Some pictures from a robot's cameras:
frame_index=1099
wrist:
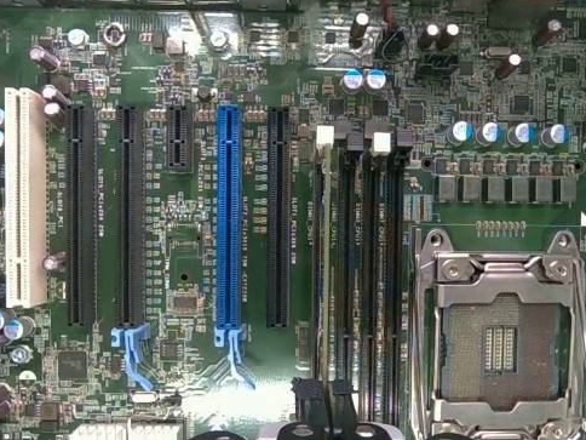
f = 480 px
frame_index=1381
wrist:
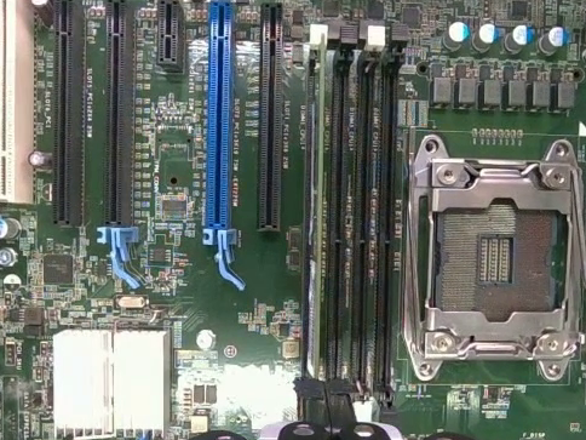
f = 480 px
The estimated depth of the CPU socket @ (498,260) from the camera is 0.197 meters.
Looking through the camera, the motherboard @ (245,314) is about 0.198 meters away.
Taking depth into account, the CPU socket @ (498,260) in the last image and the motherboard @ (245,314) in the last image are 0.109 meters apart.
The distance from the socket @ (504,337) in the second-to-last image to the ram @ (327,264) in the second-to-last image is 0.083 meters.
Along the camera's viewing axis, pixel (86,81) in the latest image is 0.200 meters out.
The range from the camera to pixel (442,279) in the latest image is 0.197 meters.
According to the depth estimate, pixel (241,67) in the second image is 0.201 meters from the camera.
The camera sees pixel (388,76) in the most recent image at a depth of 0.198 meters.
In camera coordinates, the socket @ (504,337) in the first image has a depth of 0.199 meters.
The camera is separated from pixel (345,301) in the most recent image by 0.197 meters.
